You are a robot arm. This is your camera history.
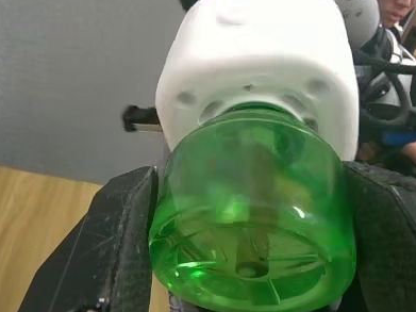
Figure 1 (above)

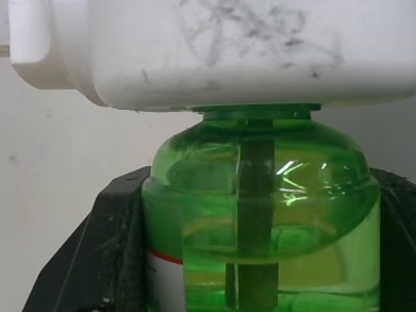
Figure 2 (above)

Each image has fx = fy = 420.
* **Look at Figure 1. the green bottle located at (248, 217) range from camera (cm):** 7.7
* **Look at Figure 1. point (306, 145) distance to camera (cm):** 9.1
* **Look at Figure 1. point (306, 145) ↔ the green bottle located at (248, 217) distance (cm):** 2.4
